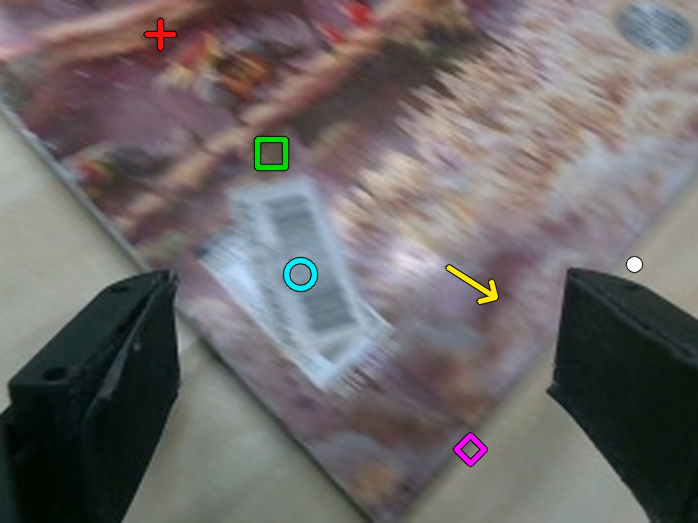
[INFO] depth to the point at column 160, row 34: 14.1 cm
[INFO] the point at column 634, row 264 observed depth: 13.1 cm
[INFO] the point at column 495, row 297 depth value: 12.1 cm
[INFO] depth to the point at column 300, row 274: 11.9 cm
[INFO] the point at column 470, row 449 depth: 11.1 cm
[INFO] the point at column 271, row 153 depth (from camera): 12.9 cm
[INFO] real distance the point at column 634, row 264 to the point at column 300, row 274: 7.7 cm
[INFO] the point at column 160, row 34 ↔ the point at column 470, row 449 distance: 12.3 cm
